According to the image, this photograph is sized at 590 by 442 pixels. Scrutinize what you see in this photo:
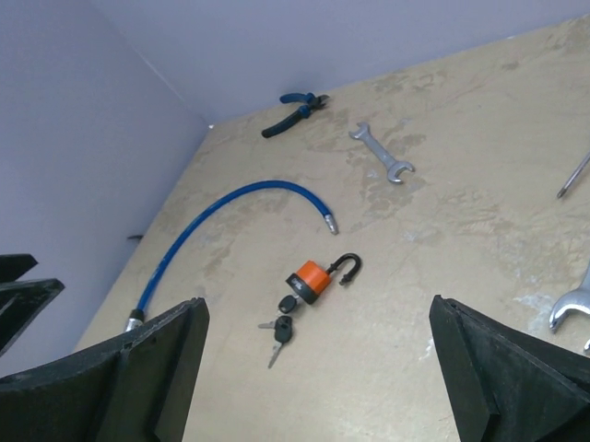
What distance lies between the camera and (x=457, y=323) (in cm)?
11.6

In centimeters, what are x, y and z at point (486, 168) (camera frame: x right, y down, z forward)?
(22.2, -6.1, 44.9)

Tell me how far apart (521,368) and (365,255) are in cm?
40.6

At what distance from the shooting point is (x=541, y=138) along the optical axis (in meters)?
0.428

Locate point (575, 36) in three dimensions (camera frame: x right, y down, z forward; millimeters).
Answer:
(360, -238, 486)

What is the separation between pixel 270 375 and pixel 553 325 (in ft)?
0.980

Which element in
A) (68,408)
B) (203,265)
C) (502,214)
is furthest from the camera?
(203,265)

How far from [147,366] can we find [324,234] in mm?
454

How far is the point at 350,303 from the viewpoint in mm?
453

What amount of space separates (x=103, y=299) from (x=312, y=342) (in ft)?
1.858

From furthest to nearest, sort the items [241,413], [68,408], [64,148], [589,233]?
1. [64,148]
2. [241,413]
3. [589,233]
4. [68,408]

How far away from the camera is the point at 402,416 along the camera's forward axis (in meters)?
0.348

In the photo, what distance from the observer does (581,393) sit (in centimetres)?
5.9

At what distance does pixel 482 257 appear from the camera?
15.32 inches

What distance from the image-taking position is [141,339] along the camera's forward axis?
3.92 inches

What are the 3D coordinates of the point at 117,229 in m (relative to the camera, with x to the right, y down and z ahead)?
(-0.373, 0.019, 0.871)

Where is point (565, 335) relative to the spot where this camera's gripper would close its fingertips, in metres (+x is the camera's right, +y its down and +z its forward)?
(0.210, 0.065, 0.158)

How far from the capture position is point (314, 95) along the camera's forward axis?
2.684 feet

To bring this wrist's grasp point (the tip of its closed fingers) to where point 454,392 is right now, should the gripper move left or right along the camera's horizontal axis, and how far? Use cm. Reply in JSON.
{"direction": "right", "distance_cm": 4.0}

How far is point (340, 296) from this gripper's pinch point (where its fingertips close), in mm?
329

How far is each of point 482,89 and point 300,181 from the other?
301mm

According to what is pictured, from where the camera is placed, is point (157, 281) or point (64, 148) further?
point (64, 148)

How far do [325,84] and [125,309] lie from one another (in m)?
0.563

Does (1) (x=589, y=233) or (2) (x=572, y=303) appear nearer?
(2) (x=572, y=303)

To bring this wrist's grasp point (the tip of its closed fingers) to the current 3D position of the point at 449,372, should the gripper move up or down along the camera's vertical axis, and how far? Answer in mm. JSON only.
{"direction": "down", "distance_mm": 21}

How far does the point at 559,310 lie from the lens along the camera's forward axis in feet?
1.032

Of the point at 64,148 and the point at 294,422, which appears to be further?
the point at 64,148
